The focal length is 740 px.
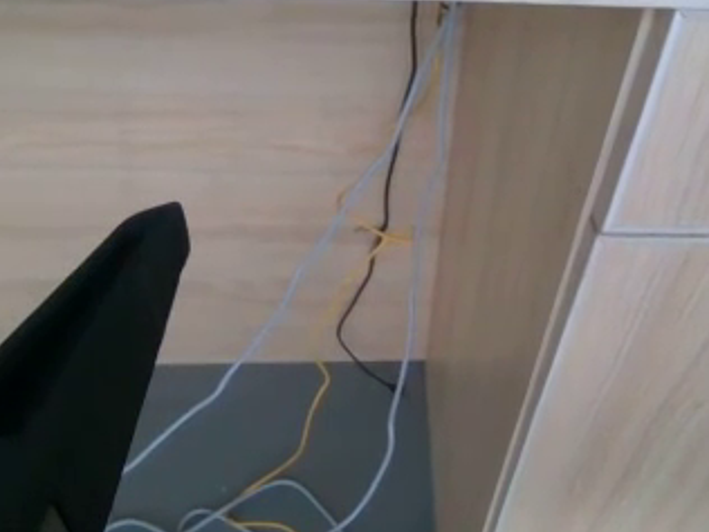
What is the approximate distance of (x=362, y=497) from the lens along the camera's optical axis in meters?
1.14

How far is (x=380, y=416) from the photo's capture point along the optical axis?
121.4 cm

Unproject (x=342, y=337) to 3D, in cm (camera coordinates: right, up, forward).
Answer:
(-1.8, -12.4, 124.8)

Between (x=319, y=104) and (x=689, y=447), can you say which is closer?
(x=689, y=447)

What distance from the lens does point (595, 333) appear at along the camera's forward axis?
0.46m

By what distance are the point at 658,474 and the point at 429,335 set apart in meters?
0.62

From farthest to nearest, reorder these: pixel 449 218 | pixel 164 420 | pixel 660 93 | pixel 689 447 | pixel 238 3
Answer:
pixel 164 420, pixel 449 218, pixel 238 3, pixel 689 447, pixel 660 93

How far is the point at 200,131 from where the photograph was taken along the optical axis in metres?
0.95

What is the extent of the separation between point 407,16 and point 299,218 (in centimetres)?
34.4

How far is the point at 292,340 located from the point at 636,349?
2.754ft

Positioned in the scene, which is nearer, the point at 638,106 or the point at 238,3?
the point at 638,106

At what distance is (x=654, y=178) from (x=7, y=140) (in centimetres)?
85.6

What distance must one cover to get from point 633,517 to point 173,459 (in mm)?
763

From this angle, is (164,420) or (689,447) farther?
(164,420)

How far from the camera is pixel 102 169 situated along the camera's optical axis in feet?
3.28

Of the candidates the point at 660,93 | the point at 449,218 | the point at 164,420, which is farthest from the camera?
the point at 164,420

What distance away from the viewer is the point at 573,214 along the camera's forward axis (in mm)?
405

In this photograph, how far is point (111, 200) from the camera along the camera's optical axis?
104.0 cm

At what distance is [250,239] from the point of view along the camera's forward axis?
1087mm

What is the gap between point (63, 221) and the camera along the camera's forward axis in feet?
3.51

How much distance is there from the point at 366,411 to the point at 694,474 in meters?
0.68

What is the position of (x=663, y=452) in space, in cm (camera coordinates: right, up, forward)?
(24.9, -15.2, 57.3)

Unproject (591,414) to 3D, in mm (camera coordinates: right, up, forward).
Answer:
(176, -111, 530)
